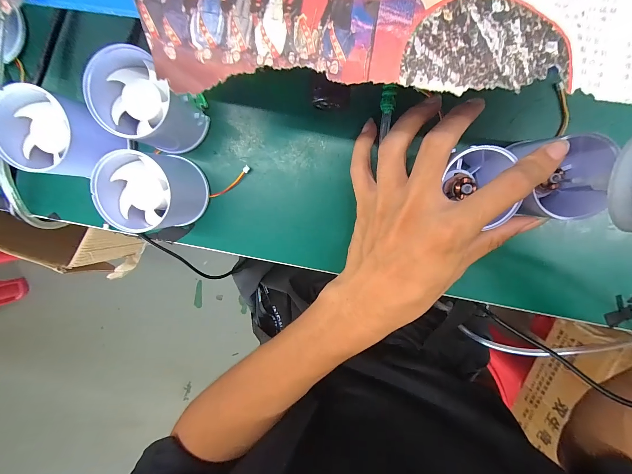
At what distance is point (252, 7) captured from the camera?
111 millimetres

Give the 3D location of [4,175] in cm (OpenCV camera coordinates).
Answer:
(-22.5, -4.4, 19.8)

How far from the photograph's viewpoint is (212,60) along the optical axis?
4.45 inches

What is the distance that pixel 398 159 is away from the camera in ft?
0.566

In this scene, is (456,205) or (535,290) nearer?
(456,205)

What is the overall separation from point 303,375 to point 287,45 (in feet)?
0.701

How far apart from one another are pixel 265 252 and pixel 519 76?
0.193 meters

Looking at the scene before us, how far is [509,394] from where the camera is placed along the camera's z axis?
2.016ft

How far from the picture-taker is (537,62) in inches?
4.34

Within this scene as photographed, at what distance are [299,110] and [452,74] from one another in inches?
4.82

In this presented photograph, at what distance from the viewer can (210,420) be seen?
238mm

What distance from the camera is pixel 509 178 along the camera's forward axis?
14.3 cm

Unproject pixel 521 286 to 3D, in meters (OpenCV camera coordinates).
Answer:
(0.173, 0.042, 0.231)

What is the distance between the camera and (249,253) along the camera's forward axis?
236 millimetres

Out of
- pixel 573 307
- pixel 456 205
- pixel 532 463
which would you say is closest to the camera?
pixel 456 205

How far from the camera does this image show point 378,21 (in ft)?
0.364

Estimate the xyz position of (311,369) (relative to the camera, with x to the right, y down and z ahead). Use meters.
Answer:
(-0.003, 0.103, 0.213)

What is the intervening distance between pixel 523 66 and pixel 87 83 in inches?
8.80

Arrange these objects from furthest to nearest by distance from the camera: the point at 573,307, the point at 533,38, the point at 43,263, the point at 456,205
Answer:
the point at 43,263 > the point at 573,307 > the point at 456,205 > the point at 533,38

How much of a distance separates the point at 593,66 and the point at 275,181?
18.4cm

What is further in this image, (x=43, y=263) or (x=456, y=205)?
(x=43, y=263)

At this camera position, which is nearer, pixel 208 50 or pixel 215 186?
pixel 208 50

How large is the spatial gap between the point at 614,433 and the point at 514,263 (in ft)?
0.467
